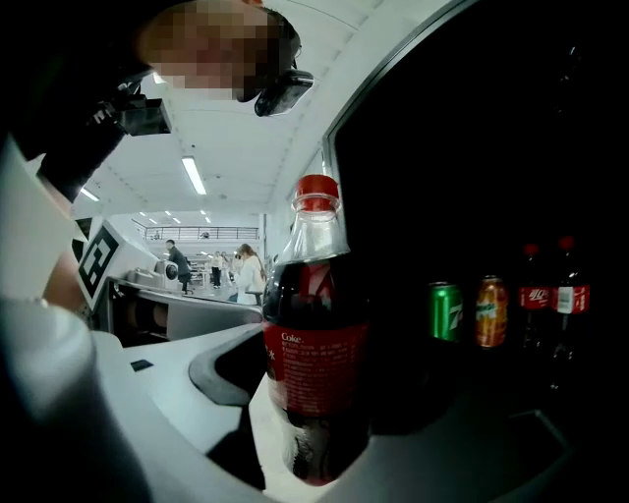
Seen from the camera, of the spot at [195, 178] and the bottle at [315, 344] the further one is the spot at [195, 178].
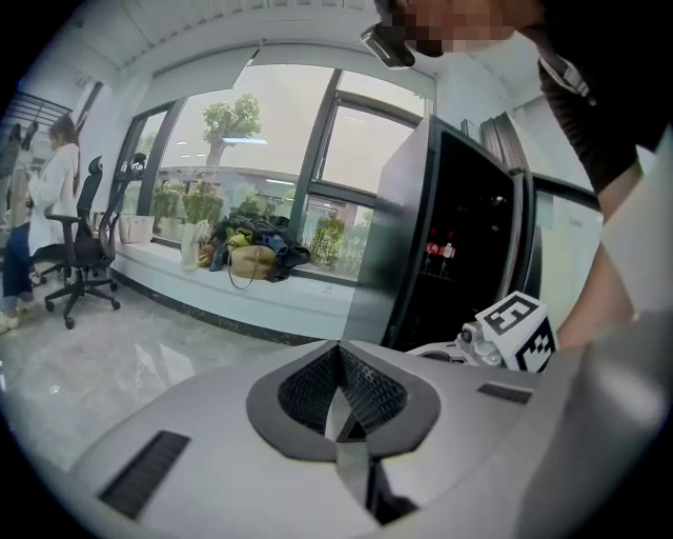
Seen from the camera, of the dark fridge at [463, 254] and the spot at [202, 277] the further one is the spot at [202, 277].
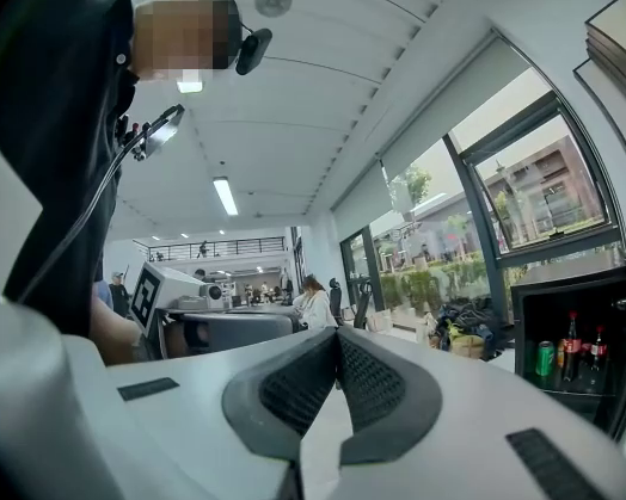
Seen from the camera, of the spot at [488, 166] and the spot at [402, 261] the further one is the spot at [402, 261].
